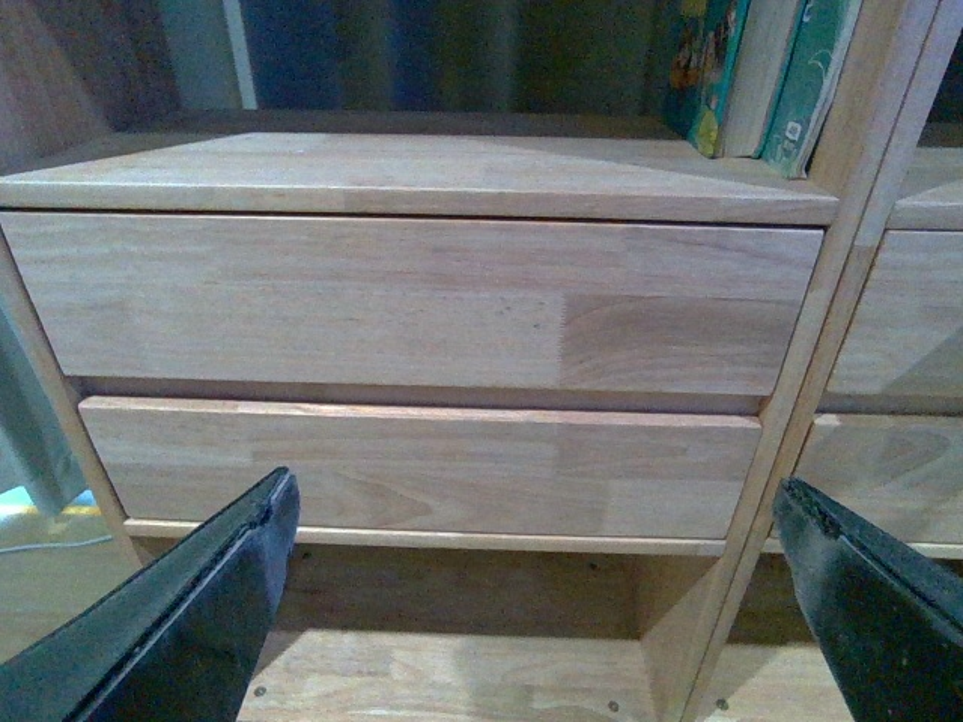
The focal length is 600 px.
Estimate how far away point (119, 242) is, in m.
0.419
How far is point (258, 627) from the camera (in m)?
0.087
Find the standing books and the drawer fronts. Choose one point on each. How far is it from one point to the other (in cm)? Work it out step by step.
Standing books: at (753, 77), depth: about 43.5 cm
Drawer fronts: at (423, 301), depth: about 42.9 cm
Offset across the image: about 29.1 cm
Depth offset = 43.5 - 42.9 = 0.6 cm
Distance = sqrt(offset across the image^2 + depth offset^2) = sqrt(29.1^2 + 0.6^2) = 29.1 cm
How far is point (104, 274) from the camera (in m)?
0.434
